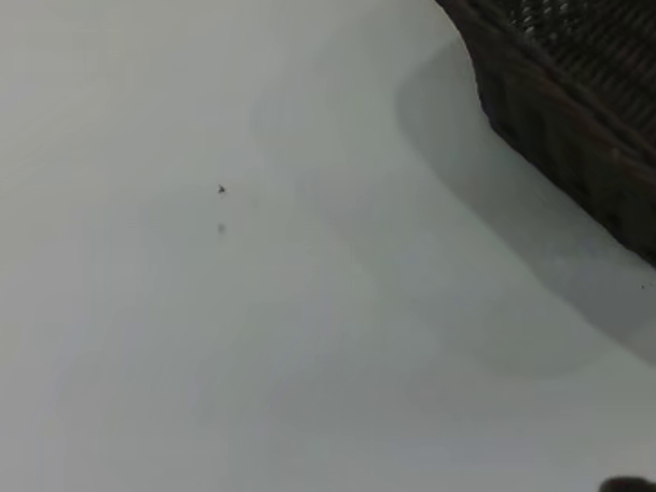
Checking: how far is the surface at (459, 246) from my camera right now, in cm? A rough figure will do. Roughly 51 centimetres
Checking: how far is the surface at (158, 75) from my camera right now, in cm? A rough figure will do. Roughly 56 centimetres
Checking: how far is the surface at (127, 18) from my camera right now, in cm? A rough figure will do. Roughly 58 centimetres
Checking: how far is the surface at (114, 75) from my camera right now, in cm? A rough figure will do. Roughly 56 centimetres
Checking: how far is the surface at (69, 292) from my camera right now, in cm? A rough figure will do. Roughly 51 centimetres
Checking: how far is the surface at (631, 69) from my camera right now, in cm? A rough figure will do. Roughly 53 centimetres
